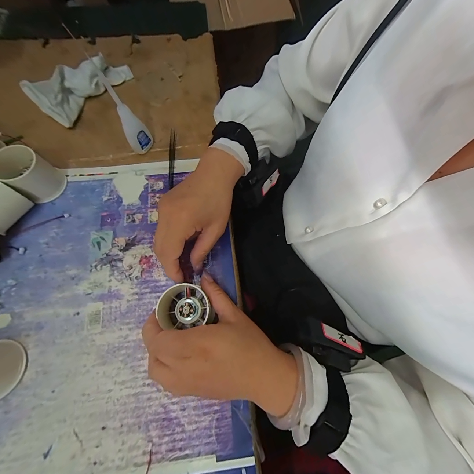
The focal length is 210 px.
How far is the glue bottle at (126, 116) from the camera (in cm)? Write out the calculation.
Endpoints: (64, 23), (138, 153)
Actual span ≈ 18.8 cm
Span in pixels = √((138 − 64)² + (153 − 23)²) = 150 px
Distance from the camera = focal length × actual span ÷ span in pixels = 210 × 18.8 ÷ 150 = 26.3 cm
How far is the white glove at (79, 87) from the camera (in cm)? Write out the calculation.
Endpoints: (56, 121), (126, 65)
Actual span ≈ 14.4 cm
Span in pixels = √((126 − 56)² + (121 − 65)²) = 90 px
Distance from the camera = focal length × actual span ÷ span in pixels = 210 × 14.4 ÷ 90 = 33.6 cm
